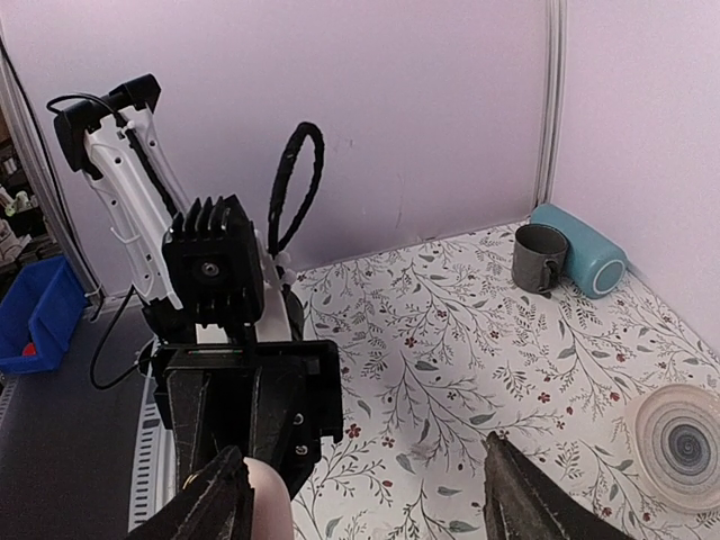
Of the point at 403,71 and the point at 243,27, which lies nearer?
the point at 243,27

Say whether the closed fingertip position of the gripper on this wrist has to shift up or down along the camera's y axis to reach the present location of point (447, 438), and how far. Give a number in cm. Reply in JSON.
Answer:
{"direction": "down", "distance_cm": 15.1}

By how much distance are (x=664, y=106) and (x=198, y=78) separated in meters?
0.759

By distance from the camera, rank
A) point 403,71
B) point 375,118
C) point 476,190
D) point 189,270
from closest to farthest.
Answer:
point 189,270 < point 403,71 < point 375,118 < point 476,190

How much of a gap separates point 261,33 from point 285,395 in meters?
0.581

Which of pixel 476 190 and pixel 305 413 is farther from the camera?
pixel 476 190

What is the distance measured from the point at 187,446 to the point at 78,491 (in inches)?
18.06

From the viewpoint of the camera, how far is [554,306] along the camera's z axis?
1.877 ft

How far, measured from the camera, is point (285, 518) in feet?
0.315

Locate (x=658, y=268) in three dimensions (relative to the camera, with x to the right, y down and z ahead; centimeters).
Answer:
(52.5, 0.1, 53.8)

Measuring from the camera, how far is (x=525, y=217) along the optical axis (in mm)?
868

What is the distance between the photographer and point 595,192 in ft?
2.181

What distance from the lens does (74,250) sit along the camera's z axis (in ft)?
2.047

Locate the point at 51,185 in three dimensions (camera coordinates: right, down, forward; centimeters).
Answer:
(-57.6, -15.4, 54.1)

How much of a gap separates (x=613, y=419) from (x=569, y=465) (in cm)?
9.5

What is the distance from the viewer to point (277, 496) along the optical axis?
0.100 m

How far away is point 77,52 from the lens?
446mm

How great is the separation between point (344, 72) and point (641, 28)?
518 mm

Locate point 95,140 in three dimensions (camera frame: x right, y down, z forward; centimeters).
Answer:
(-22.6, -10.8, 25.9)

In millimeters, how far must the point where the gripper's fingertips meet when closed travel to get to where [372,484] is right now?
347

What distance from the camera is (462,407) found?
453mm

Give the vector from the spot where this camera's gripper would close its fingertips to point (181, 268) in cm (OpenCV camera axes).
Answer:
(-7.2, -5.2, 4.7)

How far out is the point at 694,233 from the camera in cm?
44.7

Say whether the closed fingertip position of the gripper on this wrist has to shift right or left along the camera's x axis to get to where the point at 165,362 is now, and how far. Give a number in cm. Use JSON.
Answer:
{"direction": "left", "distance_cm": 10.3}

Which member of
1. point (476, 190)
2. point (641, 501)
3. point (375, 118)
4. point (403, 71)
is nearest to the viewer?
point (641, 501)

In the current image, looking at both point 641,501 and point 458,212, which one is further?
point 458,212

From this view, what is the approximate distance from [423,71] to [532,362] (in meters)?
0.520
